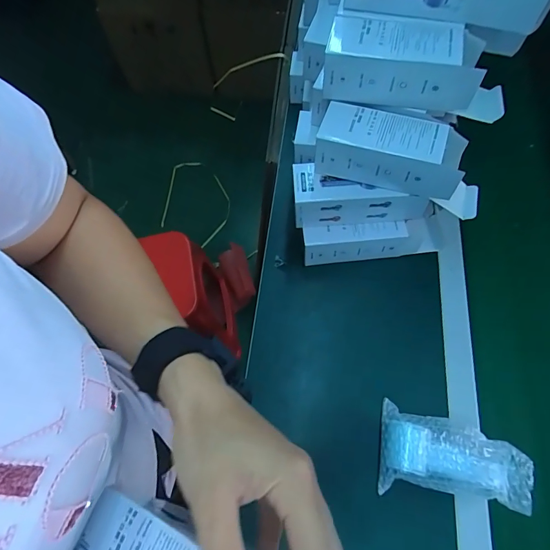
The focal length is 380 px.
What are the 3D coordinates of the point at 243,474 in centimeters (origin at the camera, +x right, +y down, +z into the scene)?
(-1.7, 10.8, 20.4)

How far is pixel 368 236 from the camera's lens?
58.6 cm

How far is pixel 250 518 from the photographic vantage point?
8.07 inches

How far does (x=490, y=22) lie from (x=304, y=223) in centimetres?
34.0

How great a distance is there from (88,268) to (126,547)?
0.620 feet

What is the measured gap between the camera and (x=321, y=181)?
55.8cm

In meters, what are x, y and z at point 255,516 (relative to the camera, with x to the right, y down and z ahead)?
(-0.010, 0.131, 0.205)

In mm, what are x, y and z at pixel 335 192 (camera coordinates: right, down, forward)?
(88, -120, 549)

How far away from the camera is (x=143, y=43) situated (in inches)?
69.42

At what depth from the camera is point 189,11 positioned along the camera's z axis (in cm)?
154.1

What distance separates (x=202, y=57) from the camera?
1722 mm

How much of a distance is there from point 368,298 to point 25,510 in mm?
534

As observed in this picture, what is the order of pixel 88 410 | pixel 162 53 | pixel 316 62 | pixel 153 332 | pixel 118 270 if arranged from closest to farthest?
pixel 88 410 < pixel 153 332 < pixel 118 270 < pixel 316 62 < pixel 162 53

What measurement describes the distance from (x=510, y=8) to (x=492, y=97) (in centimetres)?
9.9

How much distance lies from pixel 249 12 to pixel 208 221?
2.910 feet

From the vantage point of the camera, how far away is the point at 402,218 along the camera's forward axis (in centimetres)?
58.9

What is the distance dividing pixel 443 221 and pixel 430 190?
0.574 feet

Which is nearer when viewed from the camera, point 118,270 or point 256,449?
point 256,449

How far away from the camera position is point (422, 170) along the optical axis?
1.582ft

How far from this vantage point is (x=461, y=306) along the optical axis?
24.17 inches

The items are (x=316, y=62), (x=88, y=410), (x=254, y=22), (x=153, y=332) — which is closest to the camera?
(x=88, y=410)

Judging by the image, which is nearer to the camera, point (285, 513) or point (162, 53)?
point (285, 513)

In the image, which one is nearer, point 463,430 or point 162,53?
point 463,430
